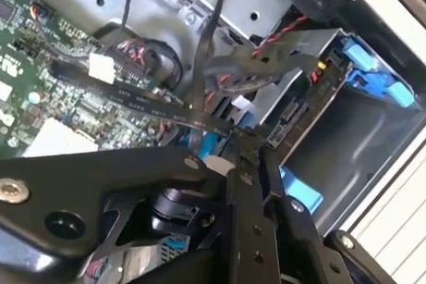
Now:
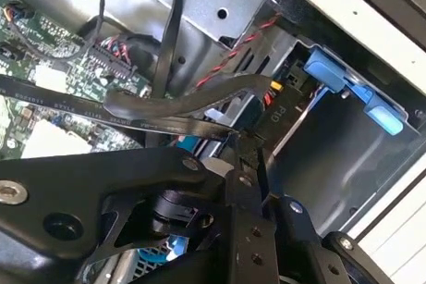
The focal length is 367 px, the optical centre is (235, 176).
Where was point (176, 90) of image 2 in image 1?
[181, 93]
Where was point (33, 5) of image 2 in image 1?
[53, 7]
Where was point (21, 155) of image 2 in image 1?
[23, 154]
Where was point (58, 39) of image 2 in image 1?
[75, 40]
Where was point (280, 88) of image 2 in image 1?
[324, 67]
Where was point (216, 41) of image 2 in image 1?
[247, 38]
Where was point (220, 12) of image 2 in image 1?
[252, 14]
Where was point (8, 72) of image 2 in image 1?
[19, 70]
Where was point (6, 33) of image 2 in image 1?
[23, 32]
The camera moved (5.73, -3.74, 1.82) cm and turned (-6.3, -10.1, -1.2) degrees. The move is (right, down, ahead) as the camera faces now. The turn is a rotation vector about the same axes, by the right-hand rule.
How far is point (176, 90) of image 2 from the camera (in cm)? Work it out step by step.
In image 1: (181, 93)
Lens distortion: small
With the camera's turn undone = (181, 93) rotated by (6.3, 10.1, 1.2) degrees = (248, 50)
Shift in x = 248 - 176 = 72 px
Pixels from centre = 248 - 235 = 13 px
Depth = (focal length × move right - pixels from centre × move ahead) / shift = (367 × 5.73 - 13 × 1.82) / 72 = (2102.91 - 23.66) / 72 = 2079.25 / 72 = 28.9 cm
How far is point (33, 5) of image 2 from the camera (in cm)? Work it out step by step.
In image 1: (53, 7)
Lens distortion: small
With the camera's turn undone = (53, 7) rotated by (6.3, 10.1, 1.2) degrees = (124, -34)
Shift in x = 124 - 33 = 91 px
Pixels from centre = 124 - 235 = -111 px
Depth = (focal length × move right - pixels from centre × move ahead) / shift = (367 × 5.73 - (-111) × 1.82) / 91 = (2102.91 - (-202.02)) / 91 = 2304.93 / 91 = 25.3 cm
